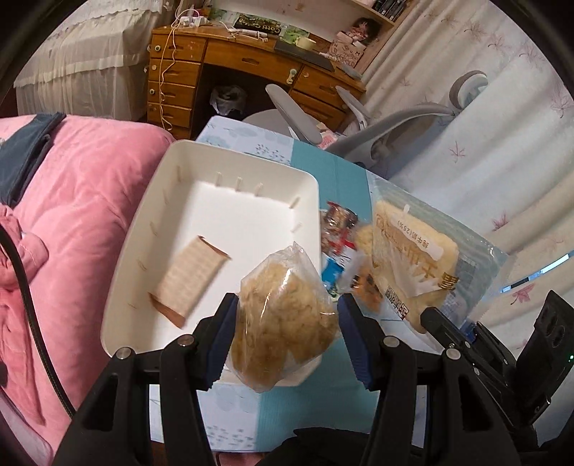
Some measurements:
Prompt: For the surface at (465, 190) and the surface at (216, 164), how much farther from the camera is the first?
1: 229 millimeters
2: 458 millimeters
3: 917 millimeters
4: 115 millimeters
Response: 4

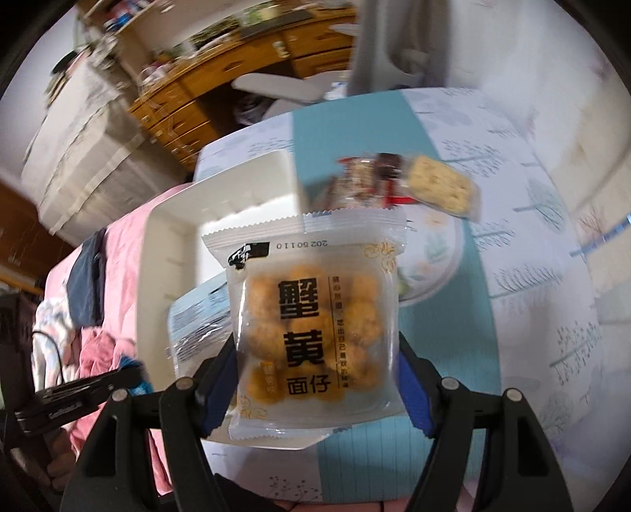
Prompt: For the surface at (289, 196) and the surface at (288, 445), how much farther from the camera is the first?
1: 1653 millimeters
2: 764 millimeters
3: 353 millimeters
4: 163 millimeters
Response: 4

